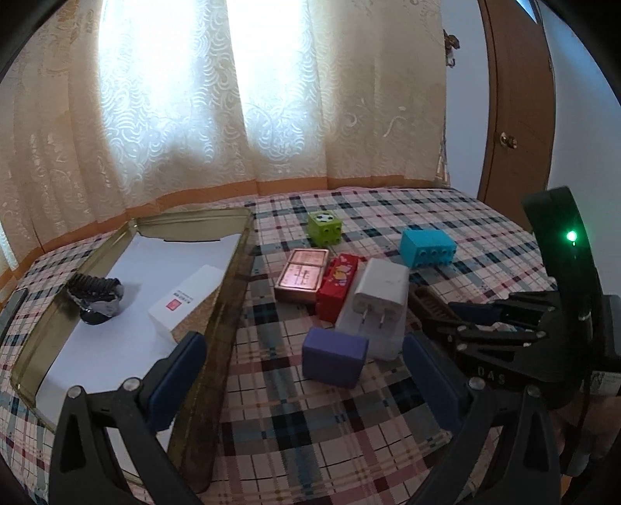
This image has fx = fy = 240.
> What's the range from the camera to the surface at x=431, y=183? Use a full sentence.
From where the picture was taken, the surface at x=431, y=183 is about 543 millimeters away.
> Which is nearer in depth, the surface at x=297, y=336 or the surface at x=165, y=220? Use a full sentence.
Looking at the surface at x=297, y=336 and the surface at x=165, y=220, the camera sits closer to the surface at x=297, y=336.
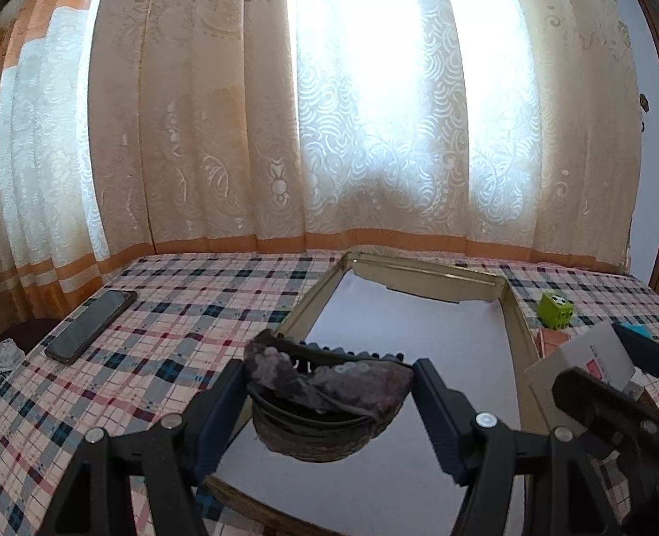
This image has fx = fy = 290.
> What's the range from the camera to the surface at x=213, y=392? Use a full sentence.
From where the picture was taken, the surface at x=213, y=392 is about 85 millimeters away.
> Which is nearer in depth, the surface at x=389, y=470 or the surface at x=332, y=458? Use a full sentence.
Looking at the surface at x=389, y=470 and the surface at x=332, y=458, the camera sits closer to the surface at x=332, y=458.
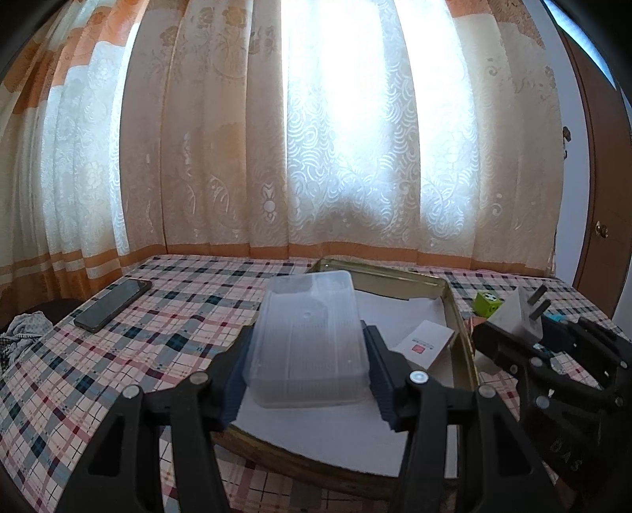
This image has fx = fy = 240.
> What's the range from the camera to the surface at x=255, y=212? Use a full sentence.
From where the picture was taken, the surface at x=255, y=212 is about 477 millimeters away.
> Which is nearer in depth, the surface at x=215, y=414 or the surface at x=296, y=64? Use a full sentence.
Looking at the surface at x=215, y=414 and the surface at x=296, y=64, the camera sits closer to the surface at x=215, y=414.
